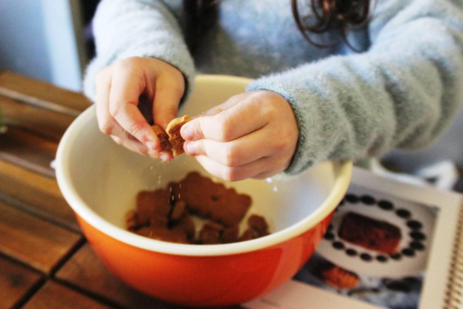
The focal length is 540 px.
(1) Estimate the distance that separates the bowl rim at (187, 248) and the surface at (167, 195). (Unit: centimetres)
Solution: 18.0 centimeters
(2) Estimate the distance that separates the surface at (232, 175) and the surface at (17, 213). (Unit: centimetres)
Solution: 24.7 centimeters
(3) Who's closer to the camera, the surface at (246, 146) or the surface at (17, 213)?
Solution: the surface at (246, 146)
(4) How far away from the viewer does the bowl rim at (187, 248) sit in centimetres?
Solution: 41.0 centimeters
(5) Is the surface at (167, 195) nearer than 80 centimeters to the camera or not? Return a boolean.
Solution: true
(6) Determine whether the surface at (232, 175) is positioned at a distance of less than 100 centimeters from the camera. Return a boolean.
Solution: true
